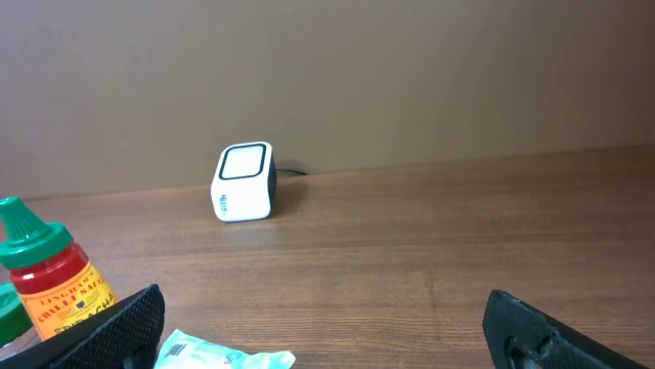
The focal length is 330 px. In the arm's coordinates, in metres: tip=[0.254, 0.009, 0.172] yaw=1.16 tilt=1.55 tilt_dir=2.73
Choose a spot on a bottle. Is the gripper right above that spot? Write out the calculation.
Bottle: pixel (64, 291)
Going straight down, the gripper lands: below the image
Gap right in the image ≈ -0.196 m
Gap up in the image ≈ 0.105 m
Image right, in the arm's axes = (cos(yaw), sin(yaw)) = (cos(1.16), sin(1.16)) = (0.399, 0.917)
Image up, in the arm's axes = (-sin(yaw), cos(yaw)) = (-0.917, 0.399)
Move = gap right × image right + gap up × image up = -0.196 × (0.399, 0.917) + 0.105 × (-0.917, 0.399) = (-0.174, -0.138) m
Goal = tip + move = (0.254, 0.009) + (-0.174, -0.138) = (0.080, -0.129) m
Distance to move = √((-0.174)² + (-0.138)²) = 0.222 m
Lined up (within 0.02 m)? 0.222 ≥ 0.02, so no
